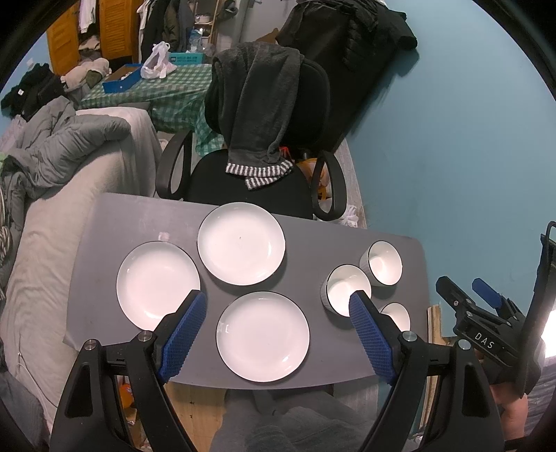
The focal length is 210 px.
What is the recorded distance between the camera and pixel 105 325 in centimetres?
29.4

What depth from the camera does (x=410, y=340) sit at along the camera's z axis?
0.217 feet

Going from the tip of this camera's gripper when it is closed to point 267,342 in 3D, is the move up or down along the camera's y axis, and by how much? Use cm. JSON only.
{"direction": "down", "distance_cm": 16.0}

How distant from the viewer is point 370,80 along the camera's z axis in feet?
2.37

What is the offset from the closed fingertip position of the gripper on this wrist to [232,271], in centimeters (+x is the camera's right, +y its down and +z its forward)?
(-8.2, 3.2, 25.6)

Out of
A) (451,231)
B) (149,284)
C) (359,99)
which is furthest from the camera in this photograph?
(359,99)

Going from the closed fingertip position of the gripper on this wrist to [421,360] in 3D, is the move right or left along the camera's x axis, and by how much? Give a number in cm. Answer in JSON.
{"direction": "right", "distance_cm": 5.3}

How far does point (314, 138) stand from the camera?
72.0 cm

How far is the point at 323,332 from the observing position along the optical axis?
0.41 meters

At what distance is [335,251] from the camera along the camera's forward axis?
0.49m

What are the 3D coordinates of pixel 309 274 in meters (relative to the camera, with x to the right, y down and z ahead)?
(0.071, 0.083, 0.452)

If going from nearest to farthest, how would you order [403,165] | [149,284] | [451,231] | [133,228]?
[149,284], [133,228], [451,231], [403,165]

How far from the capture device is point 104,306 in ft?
1.01

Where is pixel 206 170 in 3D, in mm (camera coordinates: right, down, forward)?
(-258, -239, 731)

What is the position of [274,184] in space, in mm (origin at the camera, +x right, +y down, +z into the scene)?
(-7, -187, 780)

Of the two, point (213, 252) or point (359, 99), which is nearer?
point (213, 252)

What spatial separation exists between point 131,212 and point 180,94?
1.10 meters

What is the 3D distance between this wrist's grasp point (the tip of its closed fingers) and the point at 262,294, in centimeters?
24.8

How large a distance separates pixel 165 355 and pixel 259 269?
333mm

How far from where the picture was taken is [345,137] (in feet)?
3.55

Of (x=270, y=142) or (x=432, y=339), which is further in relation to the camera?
(x=270, y=142)

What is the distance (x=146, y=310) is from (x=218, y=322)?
0.456ft

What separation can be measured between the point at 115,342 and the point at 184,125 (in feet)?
4.57

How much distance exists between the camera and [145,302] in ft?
1.07

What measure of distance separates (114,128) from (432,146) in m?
1.18

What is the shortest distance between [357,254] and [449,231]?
0.985 feet

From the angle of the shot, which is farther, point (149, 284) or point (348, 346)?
point (348, 346)
